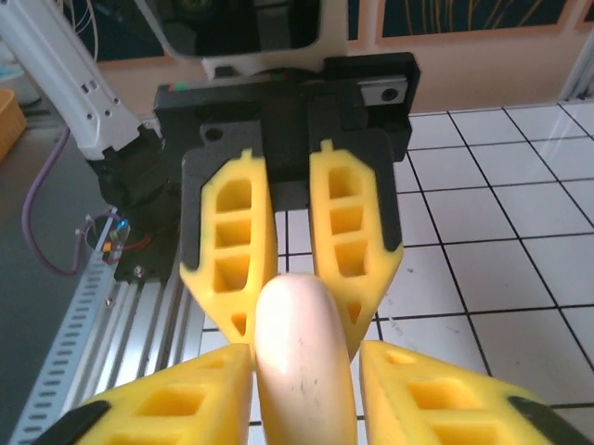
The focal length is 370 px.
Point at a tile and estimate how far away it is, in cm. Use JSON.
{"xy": [533, 352], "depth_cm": 37.2}
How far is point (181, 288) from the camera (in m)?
0.46
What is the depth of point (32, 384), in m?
0.39
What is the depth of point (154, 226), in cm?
47.6
